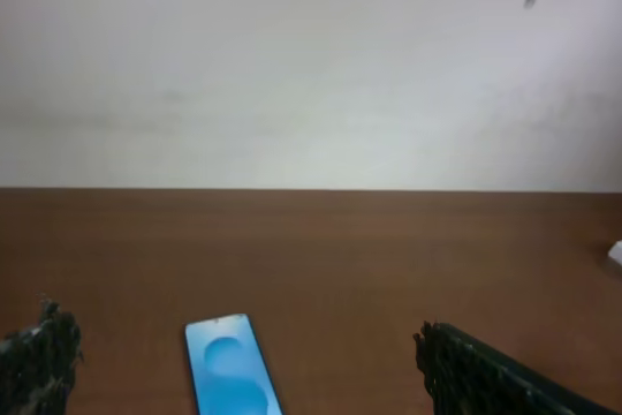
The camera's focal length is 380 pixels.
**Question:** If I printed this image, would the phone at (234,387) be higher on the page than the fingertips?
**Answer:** No.

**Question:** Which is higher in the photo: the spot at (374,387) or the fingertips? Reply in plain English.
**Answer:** In the photo, the fingertips appear higher than the spot at (374,387).

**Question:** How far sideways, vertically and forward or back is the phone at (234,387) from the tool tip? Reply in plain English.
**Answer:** 2.2 centimeters left, 24.3 centimeters down and 17.7 centimeters forward to get there.

